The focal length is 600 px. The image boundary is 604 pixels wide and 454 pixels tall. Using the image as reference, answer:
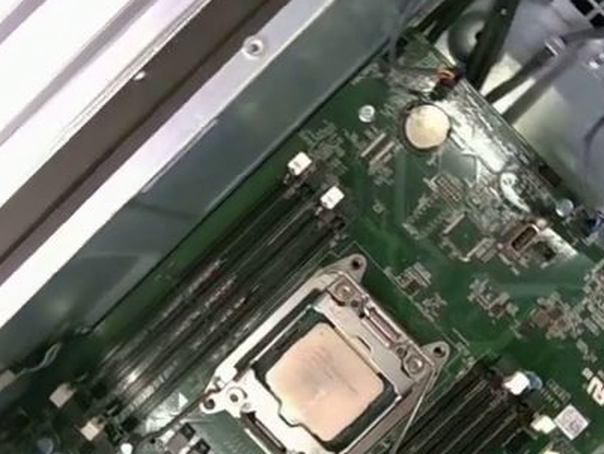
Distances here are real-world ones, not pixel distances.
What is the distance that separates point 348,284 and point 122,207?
15.5 centimetres

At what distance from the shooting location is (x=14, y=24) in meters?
0.300

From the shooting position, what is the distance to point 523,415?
0.267 metres

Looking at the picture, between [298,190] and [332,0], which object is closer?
[332,0]

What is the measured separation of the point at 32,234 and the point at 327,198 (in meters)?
0.150

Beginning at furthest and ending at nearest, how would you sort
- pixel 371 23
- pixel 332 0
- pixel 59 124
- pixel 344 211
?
pixel 59 124 > pixel 344 211 > pixel 371 23 > pixel 332 0

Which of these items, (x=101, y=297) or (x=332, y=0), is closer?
(x=332, y=0)

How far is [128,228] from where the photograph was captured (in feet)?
0.637

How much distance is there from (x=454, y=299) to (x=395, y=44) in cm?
11.8

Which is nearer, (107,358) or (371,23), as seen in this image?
(371,23)

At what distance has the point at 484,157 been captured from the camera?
278 millimetres

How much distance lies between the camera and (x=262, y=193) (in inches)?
10.78

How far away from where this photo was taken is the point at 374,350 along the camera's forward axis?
267mm

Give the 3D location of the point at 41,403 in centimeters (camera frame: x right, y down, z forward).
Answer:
(-12.3, 8.3, 27.5)

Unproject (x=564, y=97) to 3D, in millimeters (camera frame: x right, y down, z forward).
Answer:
(127, -63, 293)

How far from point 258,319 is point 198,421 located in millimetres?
55

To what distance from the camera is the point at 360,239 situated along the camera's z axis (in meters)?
0.277

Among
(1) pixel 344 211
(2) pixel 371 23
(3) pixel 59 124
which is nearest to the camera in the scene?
(2) pixel 371 23

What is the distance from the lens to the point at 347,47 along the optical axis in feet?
0.762

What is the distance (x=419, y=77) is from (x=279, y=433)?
0.175 metres

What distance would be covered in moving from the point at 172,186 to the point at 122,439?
0.456 ft

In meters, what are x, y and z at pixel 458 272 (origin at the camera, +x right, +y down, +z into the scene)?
(0.072, 0.021, 0.276)

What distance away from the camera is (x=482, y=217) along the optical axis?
277 millimetres
